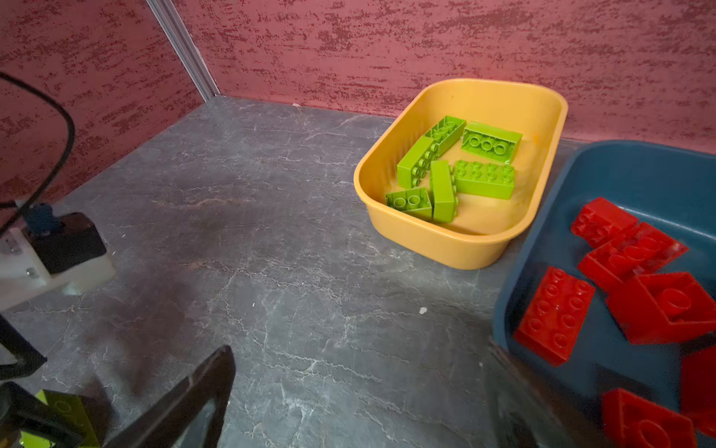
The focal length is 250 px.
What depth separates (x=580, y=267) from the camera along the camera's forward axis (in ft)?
0.71

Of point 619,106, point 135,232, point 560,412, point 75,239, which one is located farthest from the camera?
point 135,232

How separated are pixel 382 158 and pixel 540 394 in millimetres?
253

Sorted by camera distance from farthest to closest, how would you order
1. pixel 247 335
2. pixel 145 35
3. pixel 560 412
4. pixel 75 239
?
pixel 145 35 > pixel 247 335 > pixel 75 239 > pixel 560 412

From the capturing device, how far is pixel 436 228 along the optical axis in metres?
0.20

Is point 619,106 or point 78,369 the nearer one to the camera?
point 78,369

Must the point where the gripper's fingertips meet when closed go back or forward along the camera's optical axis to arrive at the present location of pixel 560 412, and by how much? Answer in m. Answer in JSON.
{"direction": "back", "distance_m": 0.032}

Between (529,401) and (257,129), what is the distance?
0.54 meters

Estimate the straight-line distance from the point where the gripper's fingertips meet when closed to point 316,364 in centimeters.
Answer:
14.4

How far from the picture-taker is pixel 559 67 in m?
0.31

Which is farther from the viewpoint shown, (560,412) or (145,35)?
(145,35)

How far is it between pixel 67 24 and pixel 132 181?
0.29 metres

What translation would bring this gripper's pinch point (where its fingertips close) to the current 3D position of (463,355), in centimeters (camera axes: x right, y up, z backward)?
(8.9, -5.3, -10.8)

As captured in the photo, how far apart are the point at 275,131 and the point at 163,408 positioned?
1.571 feet

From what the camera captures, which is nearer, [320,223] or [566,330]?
[566,330]

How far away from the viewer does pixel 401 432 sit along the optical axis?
180mm

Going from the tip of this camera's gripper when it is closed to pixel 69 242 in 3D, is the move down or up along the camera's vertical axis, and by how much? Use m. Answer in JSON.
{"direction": "up", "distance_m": 0.034}

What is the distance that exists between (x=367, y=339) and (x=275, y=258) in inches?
5.47

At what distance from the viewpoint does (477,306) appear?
22.3cm

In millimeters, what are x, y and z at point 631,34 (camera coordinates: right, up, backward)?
(291, 179, -263)

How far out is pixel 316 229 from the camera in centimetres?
31.2

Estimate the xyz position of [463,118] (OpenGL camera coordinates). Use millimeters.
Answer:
(160, 135, -367)

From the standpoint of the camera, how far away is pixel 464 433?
0.17 metres

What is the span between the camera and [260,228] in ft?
1.08

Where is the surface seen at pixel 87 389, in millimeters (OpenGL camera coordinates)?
(-252, -153, -238)

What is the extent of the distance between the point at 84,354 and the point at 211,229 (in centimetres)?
16.8

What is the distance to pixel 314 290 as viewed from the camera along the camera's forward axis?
0.858ft
